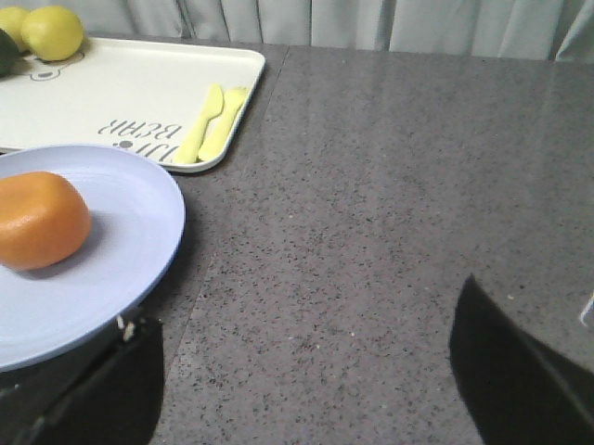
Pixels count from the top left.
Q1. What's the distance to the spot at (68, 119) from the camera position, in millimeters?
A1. 507 millimeters

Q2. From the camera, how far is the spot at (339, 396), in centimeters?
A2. 28.2 centimeters

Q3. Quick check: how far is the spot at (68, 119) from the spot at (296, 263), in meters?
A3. 0.324 meters

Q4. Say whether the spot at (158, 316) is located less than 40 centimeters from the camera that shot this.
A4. yes

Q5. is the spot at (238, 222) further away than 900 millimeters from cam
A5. no

